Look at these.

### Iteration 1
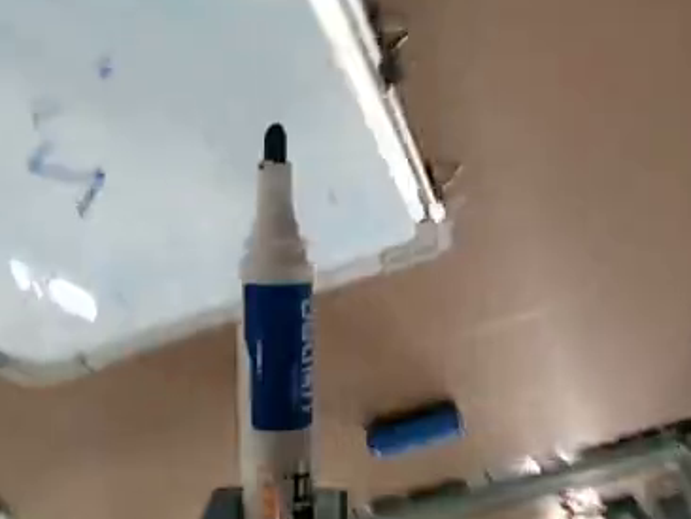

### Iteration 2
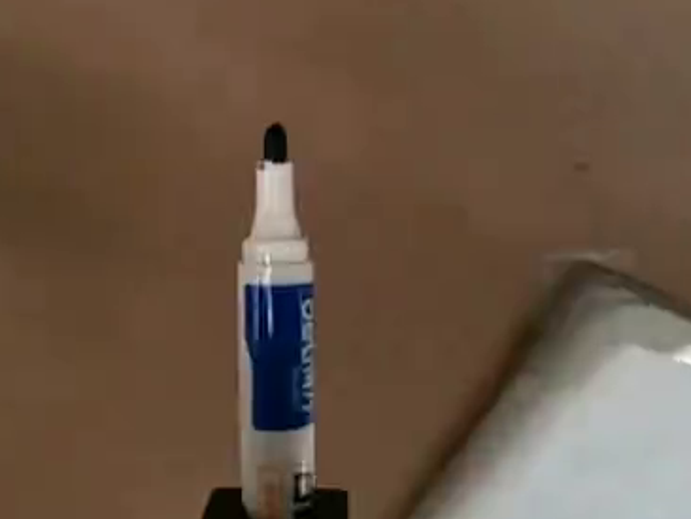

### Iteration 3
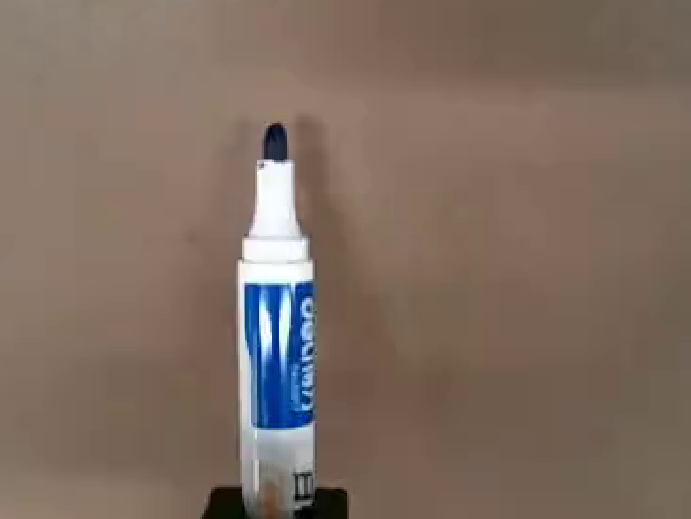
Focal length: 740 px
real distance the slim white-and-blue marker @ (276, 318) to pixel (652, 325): 0.088 meters
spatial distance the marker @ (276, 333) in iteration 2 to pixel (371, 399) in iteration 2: 0.152 meters
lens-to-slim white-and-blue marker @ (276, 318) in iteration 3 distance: 0.134 meters
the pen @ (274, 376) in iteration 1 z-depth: 0.134 meters
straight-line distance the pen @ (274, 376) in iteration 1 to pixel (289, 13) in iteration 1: 0.164 meters
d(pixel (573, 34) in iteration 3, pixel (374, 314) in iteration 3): 0.072 meters
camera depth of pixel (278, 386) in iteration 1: 0.134 meters
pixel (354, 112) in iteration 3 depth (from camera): 0.154 meters
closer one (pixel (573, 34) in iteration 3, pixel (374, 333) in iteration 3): pixel (573, 34) in iteration 3
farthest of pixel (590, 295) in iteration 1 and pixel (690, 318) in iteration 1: pixel (690, 318) in iteration 1
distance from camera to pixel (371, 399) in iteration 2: 0.279 meters
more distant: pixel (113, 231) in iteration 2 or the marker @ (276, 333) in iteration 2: pixel (113, 231) in iteration 2
